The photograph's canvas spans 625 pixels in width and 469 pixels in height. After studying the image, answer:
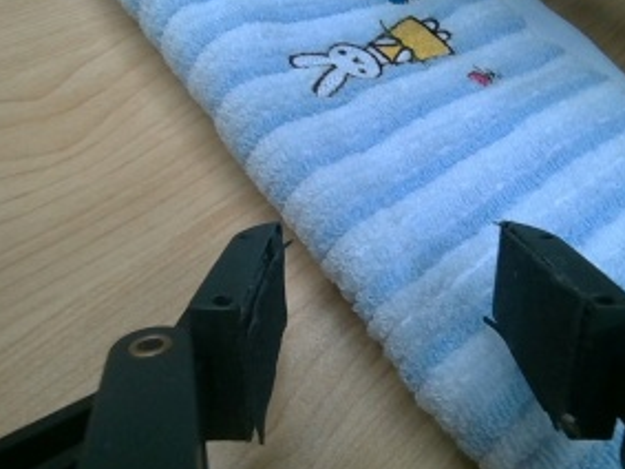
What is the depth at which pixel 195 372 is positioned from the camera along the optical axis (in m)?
0.061

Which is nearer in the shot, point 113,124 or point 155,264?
point 155,264

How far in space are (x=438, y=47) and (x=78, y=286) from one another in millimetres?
131

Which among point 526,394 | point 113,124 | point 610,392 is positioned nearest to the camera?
point 610,392

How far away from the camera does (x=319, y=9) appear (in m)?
0.159

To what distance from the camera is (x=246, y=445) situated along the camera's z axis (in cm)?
10.7

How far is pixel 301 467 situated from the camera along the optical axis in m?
0.105

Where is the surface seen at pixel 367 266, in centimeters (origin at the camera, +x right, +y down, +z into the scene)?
(1.4, 0.8, 11.6)

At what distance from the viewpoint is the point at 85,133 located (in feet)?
0.492

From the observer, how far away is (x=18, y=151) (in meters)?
0.146

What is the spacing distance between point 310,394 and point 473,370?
3.8 cm

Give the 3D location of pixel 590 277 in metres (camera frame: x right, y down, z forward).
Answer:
(0.044, 0.007, 0.072)

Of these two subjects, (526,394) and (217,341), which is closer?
(217,341)

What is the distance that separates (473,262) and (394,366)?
0.107 ft

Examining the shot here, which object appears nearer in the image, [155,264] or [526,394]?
[526,394]

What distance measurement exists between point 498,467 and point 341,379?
0.039 metres

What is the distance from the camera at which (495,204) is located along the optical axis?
128 millimetres

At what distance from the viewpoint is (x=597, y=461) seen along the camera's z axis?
0.270 feet

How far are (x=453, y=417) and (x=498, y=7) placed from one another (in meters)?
0.143

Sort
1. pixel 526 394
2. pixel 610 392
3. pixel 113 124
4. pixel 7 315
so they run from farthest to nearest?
1. pixel 113 124
2. pixel 7 315
3. pixel 526 394
4. pixel 610 392

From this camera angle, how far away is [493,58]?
6.16 inches

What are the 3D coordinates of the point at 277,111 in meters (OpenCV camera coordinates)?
(-0.010, -0.034, 0.133)

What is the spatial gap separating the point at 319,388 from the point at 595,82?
0.440 feet
